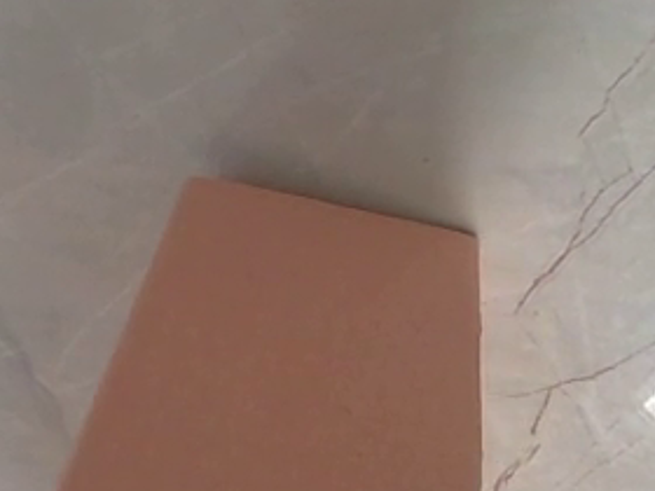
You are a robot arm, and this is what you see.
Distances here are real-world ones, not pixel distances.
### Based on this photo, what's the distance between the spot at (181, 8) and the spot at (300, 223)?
3.1 centimetres

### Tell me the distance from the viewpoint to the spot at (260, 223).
12.2 centimetres

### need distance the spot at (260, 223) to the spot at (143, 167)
2.3 centimetres

